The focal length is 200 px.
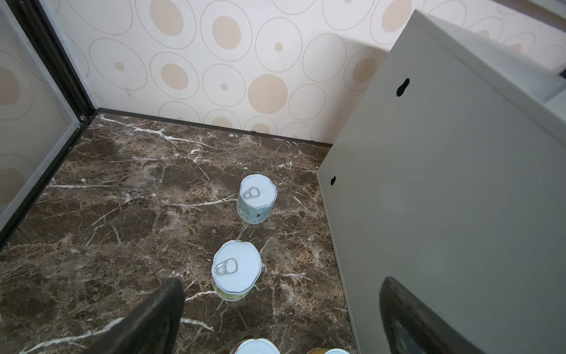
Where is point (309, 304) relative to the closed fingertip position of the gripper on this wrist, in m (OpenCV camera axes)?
(0.053, 0.161, 0.260)

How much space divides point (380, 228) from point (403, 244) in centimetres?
4.3

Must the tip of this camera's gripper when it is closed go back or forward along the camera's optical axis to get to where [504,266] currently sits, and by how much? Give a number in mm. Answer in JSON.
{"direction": "forward", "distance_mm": 66}

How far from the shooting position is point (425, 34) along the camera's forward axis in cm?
25.6

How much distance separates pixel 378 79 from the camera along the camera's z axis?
0.334 m

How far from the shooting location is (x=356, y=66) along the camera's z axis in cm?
49.0

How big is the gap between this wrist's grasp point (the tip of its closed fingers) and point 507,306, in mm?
196

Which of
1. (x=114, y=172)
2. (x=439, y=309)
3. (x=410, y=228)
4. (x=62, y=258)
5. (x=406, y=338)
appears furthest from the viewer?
(x=114, y=172)

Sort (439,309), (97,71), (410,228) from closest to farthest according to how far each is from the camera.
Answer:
1. (439,309)
2. (410,228)
3. (97,71)

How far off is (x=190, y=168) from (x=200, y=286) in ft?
0.766

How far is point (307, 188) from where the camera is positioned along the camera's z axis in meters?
0.504

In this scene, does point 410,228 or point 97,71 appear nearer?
point 410,228

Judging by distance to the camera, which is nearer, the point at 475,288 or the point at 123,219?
the point at 475,288

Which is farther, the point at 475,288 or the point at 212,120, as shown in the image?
the point at 212,120

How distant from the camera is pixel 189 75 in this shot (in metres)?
0.468

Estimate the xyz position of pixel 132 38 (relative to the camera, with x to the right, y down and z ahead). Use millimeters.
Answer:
(-301, -264, 401)

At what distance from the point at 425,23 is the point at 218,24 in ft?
1.176

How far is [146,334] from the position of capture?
2.79 inches

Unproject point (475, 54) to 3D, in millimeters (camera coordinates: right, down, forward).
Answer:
(196, -116, 199)

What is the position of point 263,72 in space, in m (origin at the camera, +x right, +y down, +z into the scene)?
(-0.040, -0.237, 0.479)

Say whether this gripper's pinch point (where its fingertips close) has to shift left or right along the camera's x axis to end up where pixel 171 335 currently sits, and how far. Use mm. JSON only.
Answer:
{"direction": "left", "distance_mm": 46}

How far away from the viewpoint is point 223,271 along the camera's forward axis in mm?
293

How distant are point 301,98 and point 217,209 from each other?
0.348 m

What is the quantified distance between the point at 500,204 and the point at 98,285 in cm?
49.3

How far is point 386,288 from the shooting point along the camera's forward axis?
0.088 metres

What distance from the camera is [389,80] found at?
309mm

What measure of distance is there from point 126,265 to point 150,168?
18.5cm
